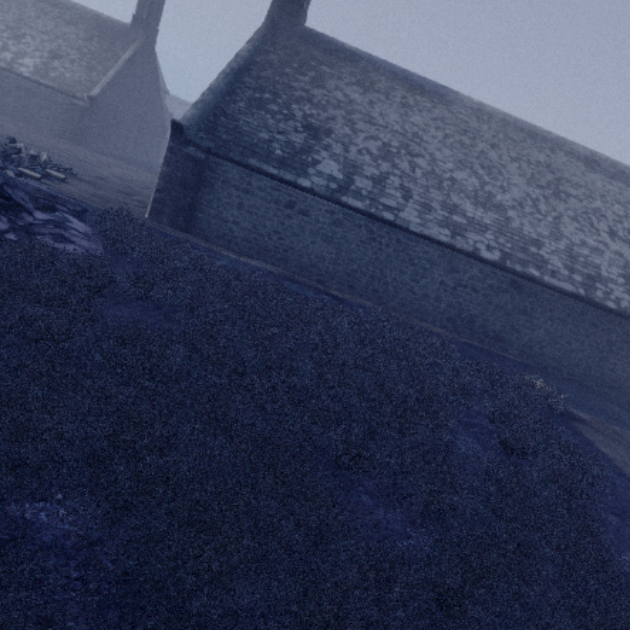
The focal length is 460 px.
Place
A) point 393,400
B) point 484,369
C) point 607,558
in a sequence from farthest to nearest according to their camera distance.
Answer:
point 484,369
point 393,400
point 607,558

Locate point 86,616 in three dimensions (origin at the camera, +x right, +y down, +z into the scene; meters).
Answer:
(-1.39, 1.84, 2.77)

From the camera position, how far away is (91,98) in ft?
96.6

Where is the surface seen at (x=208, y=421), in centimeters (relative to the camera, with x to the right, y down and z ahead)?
(-103, 103, 441)

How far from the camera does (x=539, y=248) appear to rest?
16486 millimetres

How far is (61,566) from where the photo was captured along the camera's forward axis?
3.01m

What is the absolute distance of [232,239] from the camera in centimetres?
1584

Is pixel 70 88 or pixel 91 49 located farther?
pixel 91 49

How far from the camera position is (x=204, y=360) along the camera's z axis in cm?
577

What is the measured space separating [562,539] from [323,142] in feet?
47.8

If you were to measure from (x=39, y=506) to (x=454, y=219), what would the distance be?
1533 cm

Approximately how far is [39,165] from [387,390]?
50.8 ft

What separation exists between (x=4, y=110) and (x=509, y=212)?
3206 centimetres

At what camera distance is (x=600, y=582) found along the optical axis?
4.51 m

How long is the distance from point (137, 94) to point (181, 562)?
3975 cm

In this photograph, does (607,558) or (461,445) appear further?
(461,445)

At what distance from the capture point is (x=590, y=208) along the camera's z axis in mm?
18601

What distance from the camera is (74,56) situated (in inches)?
1241

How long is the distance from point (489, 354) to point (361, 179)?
7458 millimetres

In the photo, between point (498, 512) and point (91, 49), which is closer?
point (498, 512)

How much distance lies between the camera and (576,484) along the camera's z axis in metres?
6.81

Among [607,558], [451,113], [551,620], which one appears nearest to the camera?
[551,620]

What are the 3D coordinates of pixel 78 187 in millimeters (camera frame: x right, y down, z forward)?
(-8340, -4523, 16289)
